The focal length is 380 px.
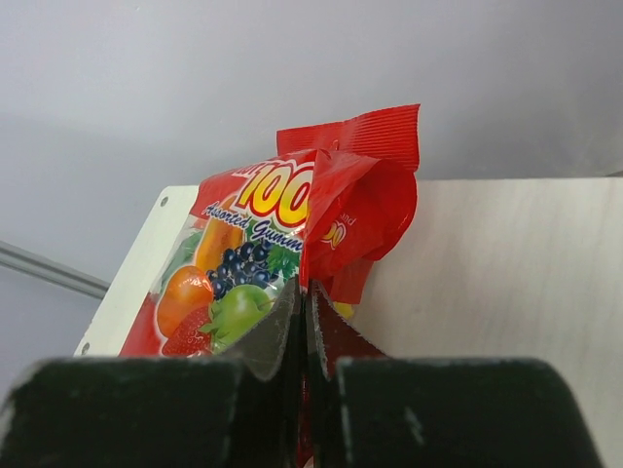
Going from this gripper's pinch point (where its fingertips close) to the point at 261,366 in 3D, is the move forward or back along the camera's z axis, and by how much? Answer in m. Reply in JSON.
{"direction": "back", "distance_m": 0.078}

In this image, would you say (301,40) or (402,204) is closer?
(402,204)

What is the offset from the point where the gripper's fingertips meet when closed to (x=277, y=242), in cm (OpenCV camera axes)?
(-1.1, -1.8, 0.9)

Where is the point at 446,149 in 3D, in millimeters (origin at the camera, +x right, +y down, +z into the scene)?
(154, -96, 428)

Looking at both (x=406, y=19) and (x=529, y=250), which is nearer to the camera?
(x=529, y=250)

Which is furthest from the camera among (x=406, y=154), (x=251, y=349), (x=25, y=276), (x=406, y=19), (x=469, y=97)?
(x=25, y=276)

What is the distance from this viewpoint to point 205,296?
0.561ft

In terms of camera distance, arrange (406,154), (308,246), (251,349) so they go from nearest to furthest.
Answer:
(251,349) < (308,246) < (406,154)

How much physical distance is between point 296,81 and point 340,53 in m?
0.050

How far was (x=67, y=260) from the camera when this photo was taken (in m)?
0.696

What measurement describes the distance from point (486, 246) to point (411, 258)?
0.035 metres

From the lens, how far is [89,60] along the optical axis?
356 millimetres

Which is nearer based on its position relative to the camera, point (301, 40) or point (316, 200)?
point (316, 200)

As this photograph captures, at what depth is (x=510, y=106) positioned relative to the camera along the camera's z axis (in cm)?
37.8

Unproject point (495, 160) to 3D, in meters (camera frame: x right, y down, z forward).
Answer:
(0.215, -0.086, 0.438)

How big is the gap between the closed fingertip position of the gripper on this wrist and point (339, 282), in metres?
0.021

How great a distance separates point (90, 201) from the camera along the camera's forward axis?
1.778 feet

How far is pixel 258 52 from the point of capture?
0.342m

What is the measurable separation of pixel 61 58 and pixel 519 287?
42.1 centimetres

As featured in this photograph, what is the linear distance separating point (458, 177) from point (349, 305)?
343mm

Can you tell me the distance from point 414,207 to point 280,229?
0.197 feet

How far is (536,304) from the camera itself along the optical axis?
145mm

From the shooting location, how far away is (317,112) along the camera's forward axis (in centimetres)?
39.6

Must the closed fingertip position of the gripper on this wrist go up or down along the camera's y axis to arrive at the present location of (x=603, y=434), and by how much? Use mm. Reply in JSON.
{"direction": "down", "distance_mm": 41}

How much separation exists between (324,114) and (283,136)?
0.649 ft

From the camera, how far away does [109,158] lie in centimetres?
46.6

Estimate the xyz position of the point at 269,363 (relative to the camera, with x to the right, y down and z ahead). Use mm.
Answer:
(-8, 25, 73)
